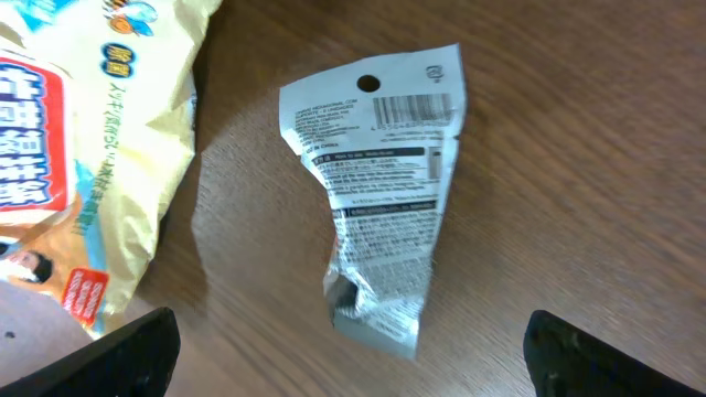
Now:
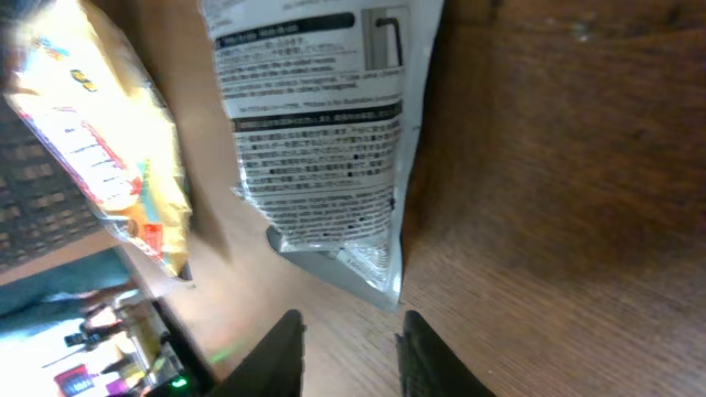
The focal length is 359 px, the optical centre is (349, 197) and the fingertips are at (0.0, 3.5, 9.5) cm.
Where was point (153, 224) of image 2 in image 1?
[92, 270]
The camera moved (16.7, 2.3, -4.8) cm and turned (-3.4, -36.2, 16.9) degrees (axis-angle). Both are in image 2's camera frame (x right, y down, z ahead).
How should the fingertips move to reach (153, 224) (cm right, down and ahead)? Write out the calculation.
In image 1: (92, 270)
Lens distortion: small
Without the rotation = (92, 270) rotated by (3.4, 36.2, -16.9) degrees = (373, 265)
Shift in x = 373 - 153 = 220 px
Pixels from centre = 373 - 349 = 24 px
Depth = (focal length · move right - pixels from centre · move ahead) / shift = (359 · 16.7 - 24 · (-4.8)) / 220 = (5995.3 - (-115.2)) / 220 = 6110.5 / 220 = 27.8 cm
Right of the camera = (x - centre x) · depth / focal length = (153 - 349) · 27.8 / 359 = -15.2 cm
Down from the camera = (y - centre y) · depth / focal length = (224 - 197) · 27.8 / 359 = 2.1 cm
Offset = (right, down, depth) - fingertips = (-15.2, 2.1, 27.8) - (0.0, 3.5, 9.5) = (-15.2, -1.4, 18.3) cm
Between the fingers? no
